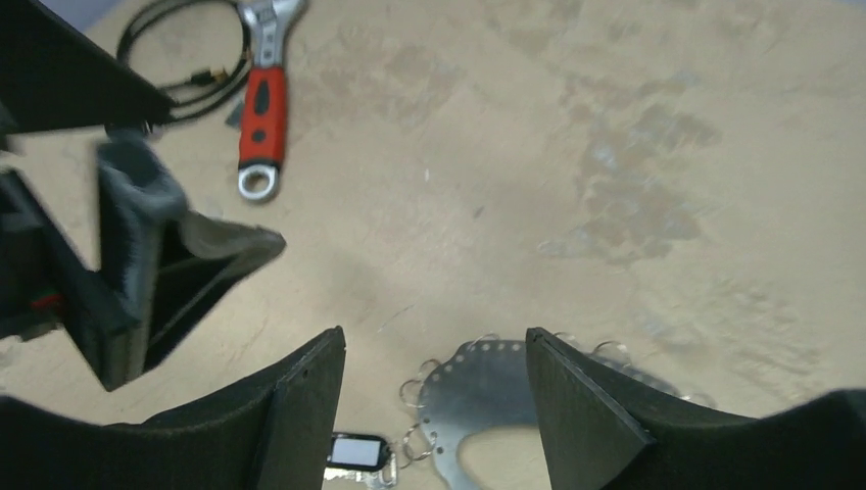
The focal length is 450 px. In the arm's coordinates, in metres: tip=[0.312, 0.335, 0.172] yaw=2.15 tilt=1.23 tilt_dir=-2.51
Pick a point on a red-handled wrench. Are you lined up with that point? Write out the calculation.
Red-handled wrench: at (262, 91)
Going straight down, the gripper lands at: (468, 385)
Gap right in the picture ≈ -0.173 m
Gap up in the picture ≈ 0.247 m
Picture right, in the arm's axes = (cos(yaw), sin(yaw)) = (cos(2.15), sin(2.15)) = (-0.547, 0.837)
Picture up, in the arm's axes = (-sin(yaw), cos(yaw)) = (-0.837, -0.547)
Move = gap right · picture right + gap up · picture up = -0.173 · (-0.547, 0.837) + 0.247 · (-0.837, -0.547) = (-0.112, -0.280) m
Target = tip + move = (0.312, 0.335) + (-0.112, -0.280) = (0.200, 0.055) m
Distance to move = √((-0.112)² + (-0.280)²) = 0.302 m
Lined up (within 0.02 m)? 0.302 ≥ 0.02, so no
